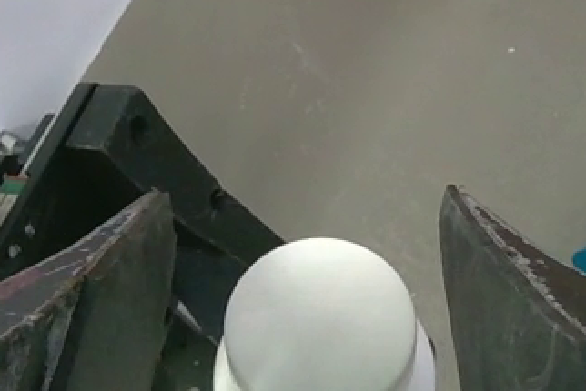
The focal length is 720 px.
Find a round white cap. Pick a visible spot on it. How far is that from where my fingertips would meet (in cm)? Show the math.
Where the fingertips would meet: pixel (307, 206), depth ≈ 14.9 cm
Round white cap: pixel (319, 317), depth ≈ 14.3 cm
Forward = object depth - fingertip depth = 14.3 - 14.9 = -0.6 cm
Right of the fingertips ≈ 0.2 cm
Down from the fingertips ≈ 2.1 cm
Distance = √(forward² + right² + down²) = √((-0.6)² + 0.2² + 2.1²) = 2.2 cm
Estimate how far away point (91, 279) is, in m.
0.096
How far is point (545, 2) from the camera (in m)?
0.513
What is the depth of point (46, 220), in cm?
16.4
